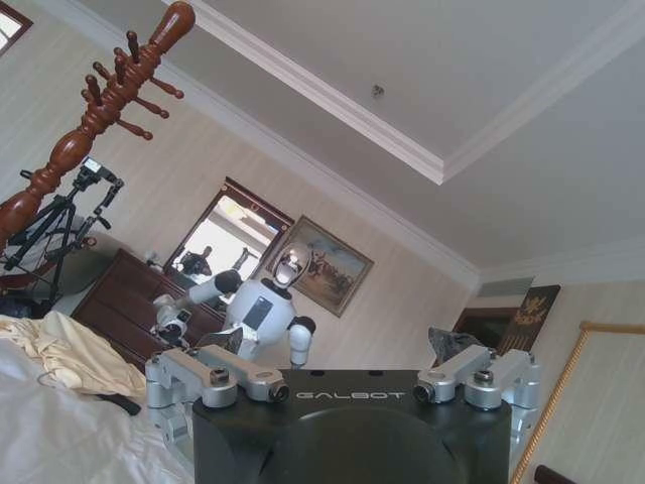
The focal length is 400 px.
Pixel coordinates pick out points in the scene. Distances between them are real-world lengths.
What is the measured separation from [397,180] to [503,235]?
0.910m

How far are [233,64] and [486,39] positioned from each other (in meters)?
1.951

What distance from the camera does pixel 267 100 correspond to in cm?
324.8

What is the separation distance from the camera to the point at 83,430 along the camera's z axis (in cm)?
95.3

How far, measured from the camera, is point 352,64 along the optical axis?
2.451m

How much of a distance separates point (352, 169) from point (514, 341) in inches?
73.55

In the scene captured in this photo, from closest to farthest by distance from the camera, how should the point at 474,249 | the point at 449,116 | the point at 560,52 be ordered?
the point at 560,52
the point at 449,116
the point at 474,249

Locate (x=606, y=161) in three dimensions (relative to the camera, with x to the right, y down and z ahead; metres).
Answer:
(1.354, -0.390, 1.832)

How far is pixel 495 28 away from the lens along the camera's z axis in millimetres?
1709

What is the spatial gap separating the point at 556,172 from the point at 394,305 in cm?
195.6

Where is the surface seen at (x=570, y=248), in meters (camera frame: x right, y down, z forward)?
(1.699, 0.025, 2.624)

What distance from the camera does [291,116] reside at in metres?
3.249

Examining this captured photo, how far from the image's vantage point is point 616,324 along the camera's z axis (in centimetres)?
201.1

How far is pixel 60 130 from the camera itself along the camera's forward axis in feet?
11.728

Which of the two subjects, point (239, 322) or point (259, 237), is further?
point (259, 237)

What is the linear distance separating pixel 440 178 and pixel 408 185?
351 millimetres

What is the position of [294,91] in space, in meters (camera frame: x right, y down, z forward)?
(-0.168, -1.123, 2.875)

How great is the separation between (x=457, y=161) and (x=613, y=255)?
107.1cm

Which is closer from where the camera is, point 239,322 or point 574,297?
point 239,322

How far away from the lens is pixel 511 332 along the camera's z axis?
2.776 m

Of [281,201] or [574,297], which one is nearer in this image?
[574,297]

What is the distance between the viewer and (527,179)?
2266 millimetres

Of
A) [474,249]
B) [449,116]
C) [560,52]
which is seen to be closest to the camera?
[560,52]
